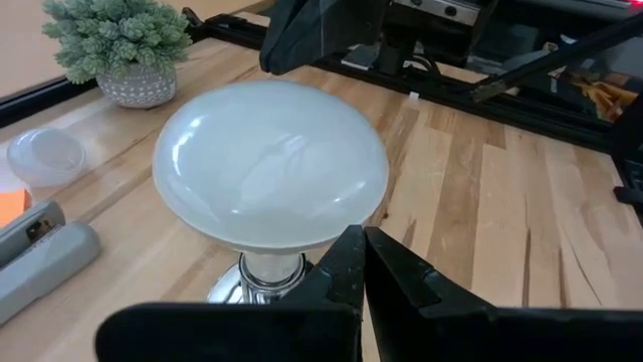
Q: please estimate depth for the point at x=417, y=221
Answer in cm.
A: About 34.2 centimetres.
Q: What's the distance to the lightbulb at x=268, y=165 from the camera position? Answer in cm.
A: 12.1 centimetres or so.
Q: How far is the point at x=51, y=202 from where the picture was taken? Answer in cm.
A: That's 26.4 centimetres.
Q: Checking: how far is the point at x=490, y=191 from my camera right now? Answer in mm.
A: 391 millimetres or so.
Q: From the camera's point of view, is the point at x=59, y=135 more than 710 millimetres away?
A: no
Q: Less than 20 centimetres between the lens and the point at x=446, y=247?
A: no
